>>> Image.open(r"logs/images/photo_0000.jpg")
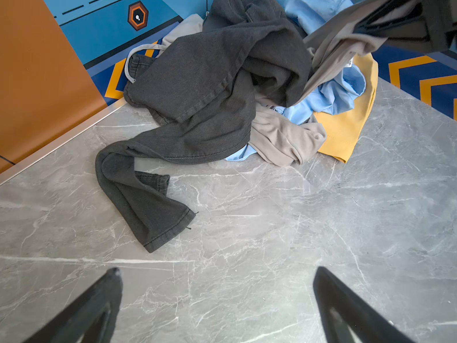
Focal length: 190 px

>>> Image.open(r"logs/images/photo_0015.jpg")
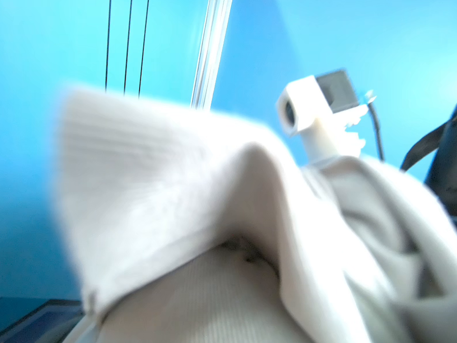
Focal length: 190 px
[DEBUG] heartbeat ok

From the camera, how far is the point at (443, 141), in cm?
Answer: About 13.3 cm.
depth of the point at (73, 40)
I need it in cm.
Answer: About 26.5 cm.
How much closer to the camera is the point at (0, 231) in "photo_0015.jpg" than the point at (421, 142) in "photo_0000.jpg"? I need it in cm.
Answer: 17.3 cm.
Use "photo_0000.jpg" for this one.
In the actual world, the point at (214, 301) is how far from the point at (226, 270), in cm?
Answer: About 4.0 cm.
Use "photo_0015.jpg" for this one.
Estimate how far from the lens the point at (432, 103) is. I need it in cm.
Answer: About 38.0 cm.
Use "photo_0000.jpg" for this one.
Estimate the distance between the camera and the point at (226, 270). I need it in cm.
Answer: About 29.8 cm.
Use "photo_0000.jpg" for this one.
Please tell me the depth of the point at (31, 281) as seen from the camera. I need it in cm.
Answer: About 26.8 cm.
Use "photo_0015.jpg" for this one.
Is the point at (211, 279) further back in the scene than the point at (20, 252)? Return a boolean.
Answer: False
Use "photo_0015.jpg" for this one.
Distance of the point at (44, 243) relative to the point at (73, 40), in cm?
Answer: About 31.2 cm.
